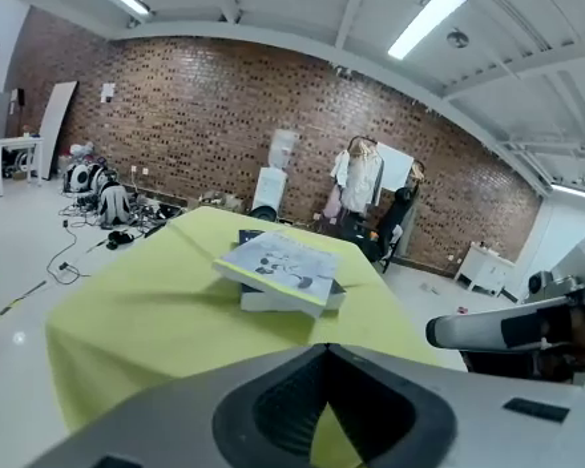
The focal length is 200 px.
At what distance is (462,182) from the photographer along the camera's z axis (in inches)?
101.11

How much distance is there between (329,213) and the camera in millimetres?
2326

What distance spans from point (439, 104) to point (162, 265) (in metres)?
3.645

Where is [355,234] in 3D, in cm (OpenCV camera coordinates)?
(66.2, 0.2, 203.7)

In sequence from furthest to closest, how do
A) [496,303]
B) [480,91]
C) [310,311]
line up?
[496,303], [480,91], [310,311]

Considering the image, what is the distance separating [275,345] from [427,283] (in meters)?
3.040

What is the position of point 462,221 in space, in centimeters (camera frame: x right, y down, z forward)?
(290.3, -27.2, 275.1)

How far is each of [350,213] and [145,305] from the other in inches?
90.17

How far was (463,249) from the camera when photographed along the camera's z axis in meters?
2.893

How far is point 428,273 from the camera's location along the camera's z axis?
294.8 centimetres

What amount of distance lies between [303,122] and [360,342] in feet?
9.007

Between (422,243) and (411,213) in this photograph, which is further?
(422,243)

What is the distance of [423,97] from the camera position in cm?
224.3

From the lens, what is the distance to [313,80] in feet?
7.596

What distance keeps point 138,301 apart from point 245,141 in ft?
8.912

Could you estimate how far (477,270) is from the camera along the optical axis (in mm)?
2597

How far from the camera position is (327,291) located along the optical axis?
1.023ft

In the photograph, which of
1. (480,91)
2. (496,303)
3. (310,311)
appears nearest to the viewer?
(310,311)

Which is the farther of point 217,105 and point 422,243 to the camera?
point 422,243

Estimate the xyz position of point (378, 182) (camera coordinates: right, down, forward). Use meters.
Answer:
(0.946, -0.590, 2.093)

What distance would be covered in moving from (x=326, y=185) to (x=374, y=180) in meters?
0.757

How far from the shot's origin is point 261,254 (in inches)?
14.79
